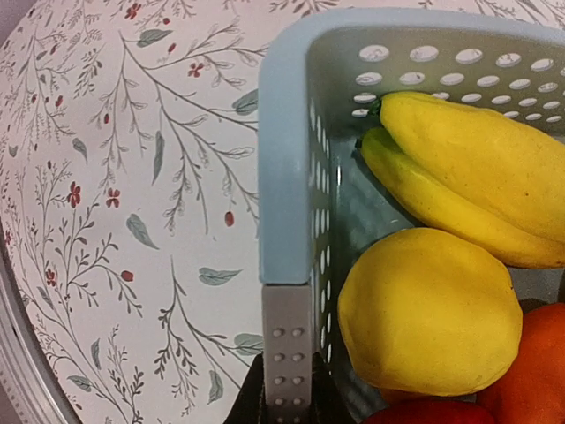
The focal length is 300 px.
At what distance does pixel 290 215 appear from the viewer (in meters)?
0.065

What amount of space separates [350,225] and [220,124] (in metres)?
0.095

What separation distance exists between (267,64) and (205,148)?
115mm

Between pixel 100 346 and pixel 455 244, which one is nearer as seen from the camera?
pixel 455 244

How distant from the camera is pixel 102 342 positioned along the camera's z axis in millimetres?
181

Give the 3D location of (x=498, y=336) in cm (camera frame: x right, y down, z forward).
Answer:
(6.8, 4.0, 7.3)

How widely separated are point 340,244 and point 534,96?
0.111 metres

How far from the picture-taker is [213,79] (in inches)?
6.85

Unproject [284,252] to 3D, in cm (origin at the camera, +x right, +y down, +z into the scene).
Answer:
(0.0, 0.9, 6.5)

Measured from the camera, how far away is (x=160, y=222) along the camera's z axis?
0.574 ft

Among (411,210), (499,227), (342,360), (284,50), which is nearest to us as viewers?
(284,50)

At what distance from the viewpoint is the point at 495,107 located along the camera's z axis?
10.2cm

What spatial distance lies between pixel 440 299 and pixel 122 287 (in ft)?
0.612

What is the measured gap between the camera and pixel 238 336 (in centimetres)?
16.0

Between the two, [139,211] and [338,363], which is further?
[139,211]

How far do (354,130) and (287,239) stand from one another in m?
0.082

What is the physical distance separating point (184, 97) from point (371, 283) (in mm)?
158

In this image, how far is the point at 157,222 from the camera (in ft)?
0.575

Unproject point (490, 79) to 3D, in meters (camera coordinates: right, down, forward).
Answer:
(0.071, -0.045, 0.080)

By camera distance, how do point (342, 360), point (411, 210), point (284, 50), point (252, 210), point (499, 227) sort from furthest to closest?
point (252, 210), point (342, 360), point (411, 210), point (499, 227), point (284, 50)

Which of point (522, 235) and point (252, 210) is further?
point (252, 210)

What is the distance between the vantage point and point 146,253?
0.176 meters

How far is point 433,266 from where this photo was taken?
0.088m
